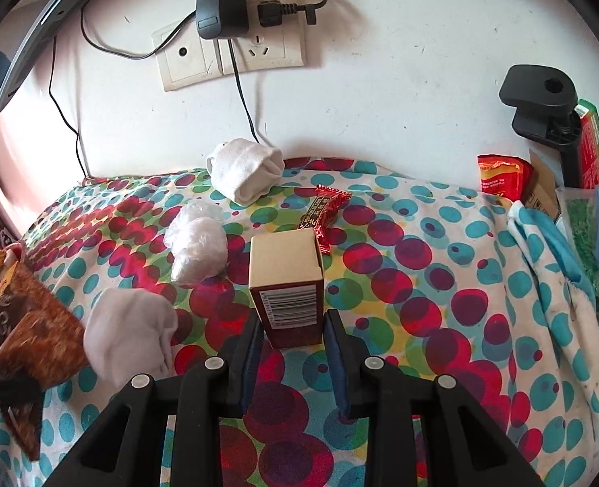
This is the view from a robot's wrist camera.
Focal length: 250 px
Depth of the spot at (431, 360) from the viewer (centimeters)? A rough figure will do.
Around 11 cm
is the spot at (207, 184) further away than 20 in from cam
No
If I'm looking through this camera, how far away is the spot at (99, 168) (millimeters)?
Around 339 mm
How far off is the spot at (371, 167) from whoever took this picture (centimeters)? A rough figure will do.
Around 25 cm
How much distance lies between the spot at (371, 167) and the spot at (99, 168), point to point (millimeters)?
Around 465 mm
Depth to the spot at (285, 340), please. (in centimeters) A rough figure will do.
Around 12 cm
